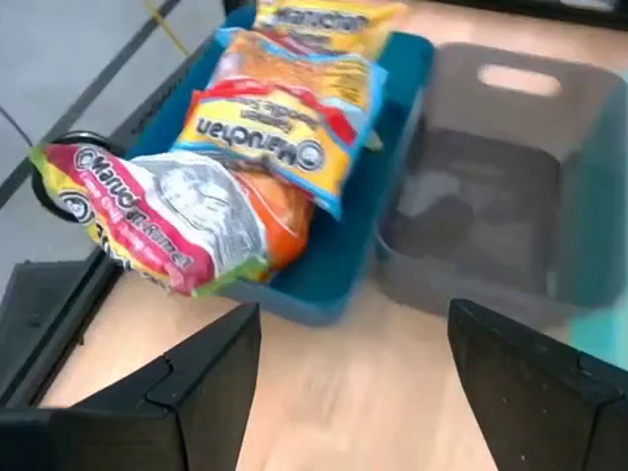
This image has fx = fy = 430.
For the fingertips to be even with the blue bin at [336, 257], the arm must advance 204 millimeters.
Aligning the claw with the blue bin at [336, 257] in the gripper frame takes 8 millimeters right and 68 millimeters down.
